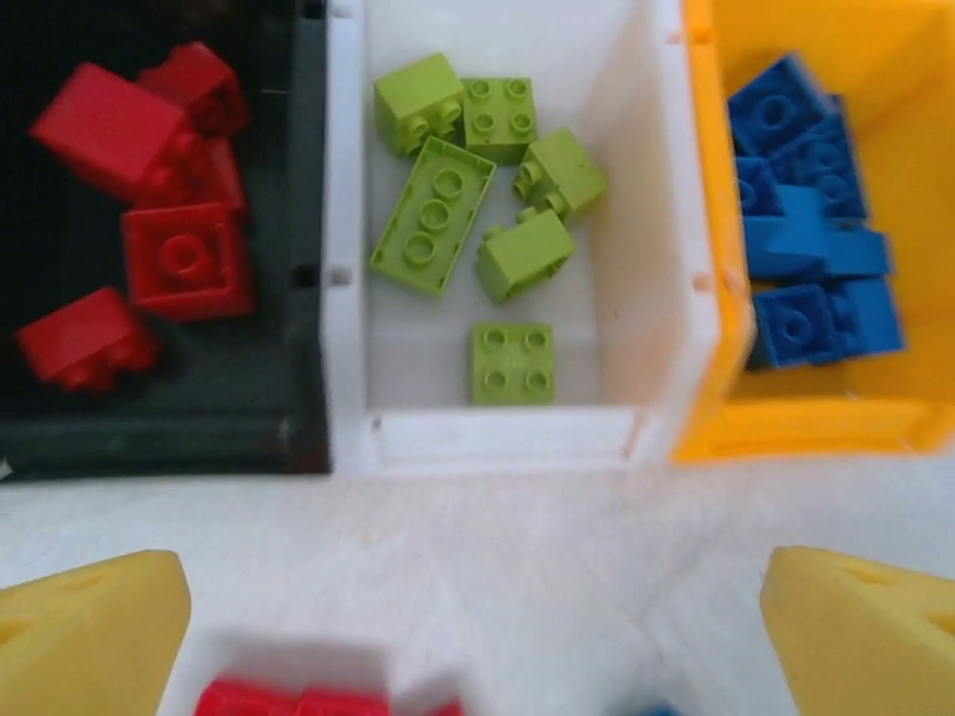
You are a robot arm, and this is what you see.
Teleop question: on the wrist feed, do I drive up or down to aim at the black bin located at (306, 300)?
up

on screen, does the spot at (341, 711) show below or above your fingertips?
below

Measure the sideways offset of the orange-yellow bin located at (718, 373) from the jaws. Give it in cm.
right by 8.0 centimetres

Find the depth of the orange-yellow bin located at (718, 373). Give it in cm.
19.0 centimetres

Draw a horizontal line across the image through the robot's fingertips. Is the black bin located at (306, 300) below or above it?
above

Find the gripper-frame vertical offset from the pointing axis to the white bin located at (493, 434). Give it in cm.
down by 3.9 centimetres

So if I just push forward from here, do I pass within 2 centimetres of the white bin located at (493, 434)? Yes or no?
no

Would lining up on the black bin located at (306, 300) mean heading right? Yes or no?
no

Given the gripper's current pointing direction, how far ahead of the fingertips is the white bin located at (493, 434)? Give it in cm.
10.2 centimetres

